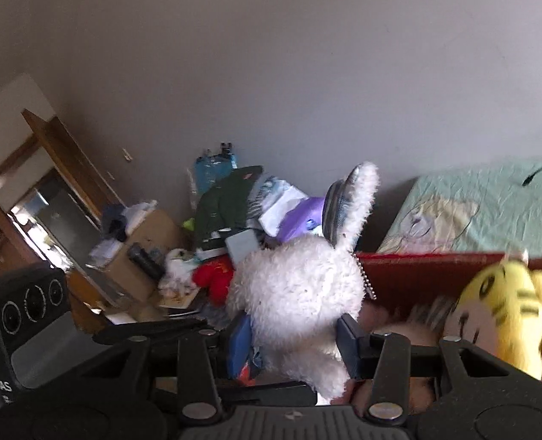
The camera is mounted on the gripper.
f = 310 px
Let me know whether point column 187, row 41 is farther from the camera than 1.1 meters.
no
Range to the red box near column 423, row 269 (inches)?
11.8
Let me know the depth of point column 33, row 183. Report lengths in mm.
3131
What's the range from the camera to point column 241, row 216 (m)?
0.771
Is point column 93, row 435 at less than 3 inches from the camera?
yes
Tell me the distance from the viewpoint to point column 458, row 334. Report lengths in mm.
207
